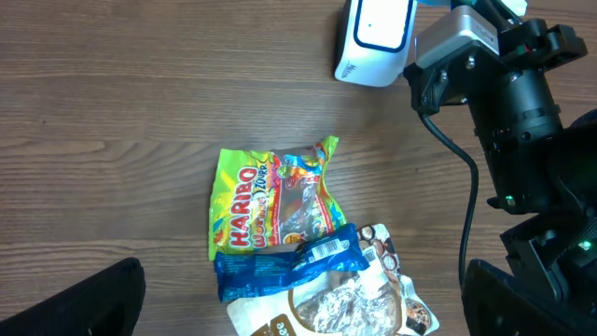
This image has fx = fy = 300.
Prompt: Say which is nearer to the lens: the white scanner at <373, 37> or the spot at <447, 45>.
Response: Should be the spot at <447, 45>.

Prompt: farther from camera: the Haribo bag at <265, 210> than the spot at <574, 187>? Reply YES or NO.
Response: YES

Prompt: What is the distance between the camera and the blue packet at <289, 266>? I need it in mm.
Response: 368 mm.

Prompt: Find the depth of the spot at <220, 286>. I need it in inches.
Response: 14.3 in, roughly.

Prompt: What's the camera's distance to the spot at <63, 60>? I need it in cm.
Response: It's roughly 38.5 cm from the lens.

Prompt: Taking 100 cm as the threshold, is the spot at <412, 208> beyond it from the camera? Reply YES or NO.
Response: NO

